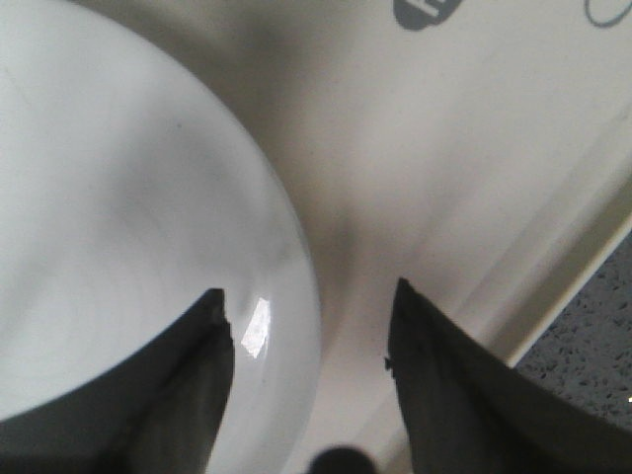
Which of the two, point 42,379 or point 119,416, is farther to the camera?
point 42,379

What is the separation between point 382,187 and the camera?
148mm

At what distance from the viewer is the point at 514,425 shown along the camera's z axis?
6.7cm

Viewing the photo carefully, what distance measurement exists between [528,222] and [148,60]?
12.1cm

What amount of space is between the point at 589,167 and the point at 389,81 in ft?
0.22

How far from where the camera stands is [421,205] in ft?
0.49

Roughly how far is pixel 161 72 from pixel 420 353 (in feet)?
0.32

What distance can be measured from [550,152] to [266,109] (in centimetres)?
8.6

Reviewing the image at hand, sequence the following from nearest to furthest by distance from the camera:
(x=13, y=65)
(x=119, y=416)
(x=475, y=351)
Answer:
1. (x=119, y=416)
2. (x=475, y=351)
3. (x=13, y=65)

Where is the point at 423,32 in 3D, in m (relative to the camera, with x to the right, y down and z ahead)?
(0.031, -0.053, 0.140)

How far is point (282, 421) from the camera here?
0.512 ft

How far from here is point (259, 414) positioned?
0.16 metres

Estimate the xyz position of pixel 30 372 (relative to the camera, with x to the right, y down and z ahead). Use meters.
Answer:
(-0.091, 0.050, 0.155)

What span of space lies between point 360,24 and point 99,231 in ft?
0.32

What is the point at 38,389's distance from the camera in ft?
0.51

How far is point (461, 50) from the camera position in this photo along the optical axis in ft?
0.46

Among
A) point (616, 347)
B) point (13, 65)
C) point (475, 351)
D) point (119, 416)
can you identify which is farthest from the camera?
point (616, 347)

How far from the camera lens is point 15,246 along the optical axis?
0.15 m

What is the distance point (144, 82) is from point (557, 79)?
0.390 feet

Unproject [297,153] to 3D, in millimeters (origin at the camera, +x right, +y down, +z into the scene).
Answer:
(-6, -19, 146)

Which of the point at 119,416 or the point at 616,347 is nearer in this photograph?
the point at 119,416

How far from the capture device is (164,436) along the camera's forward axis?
0.07 meters

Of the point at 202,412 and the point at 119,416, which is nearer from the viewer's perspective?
the point at 119,416
